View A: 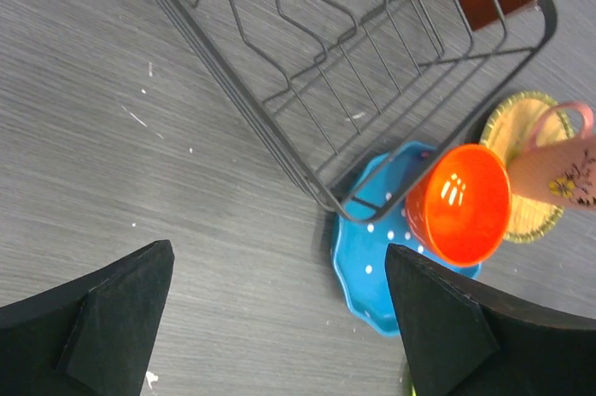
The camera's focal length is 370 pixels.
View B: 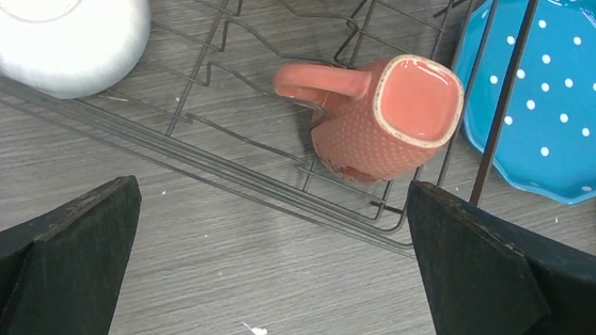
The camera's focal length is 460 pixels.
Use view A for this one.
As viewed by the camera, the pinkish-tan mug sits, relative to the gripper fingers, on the right.
